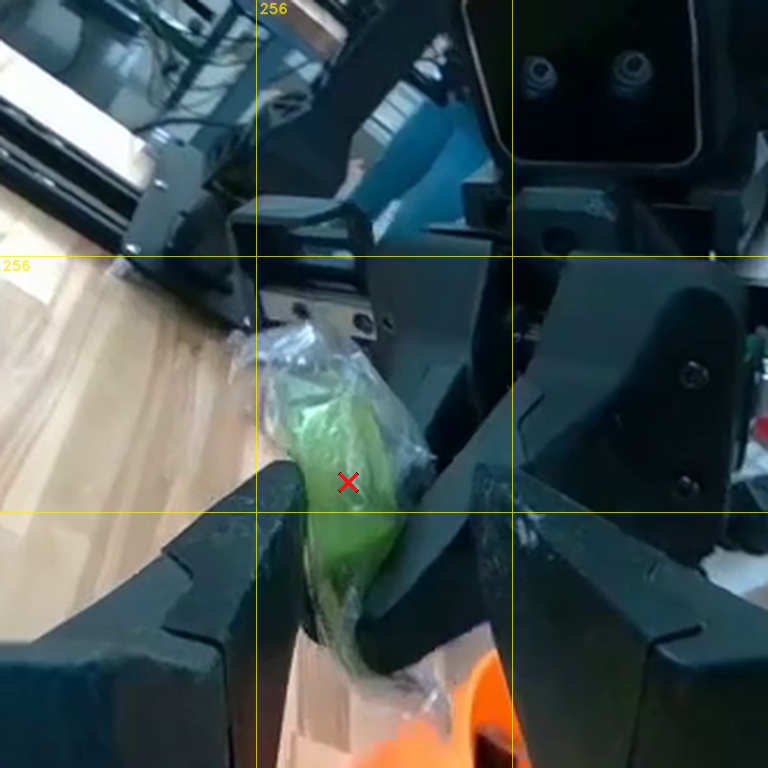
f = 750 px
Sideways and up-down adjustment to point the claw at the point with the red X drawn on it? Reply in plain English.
Slide 0.007 meters left and 0.001 meters up.
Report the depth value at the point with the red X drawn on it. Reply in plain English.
Roughly 0.112 meters.
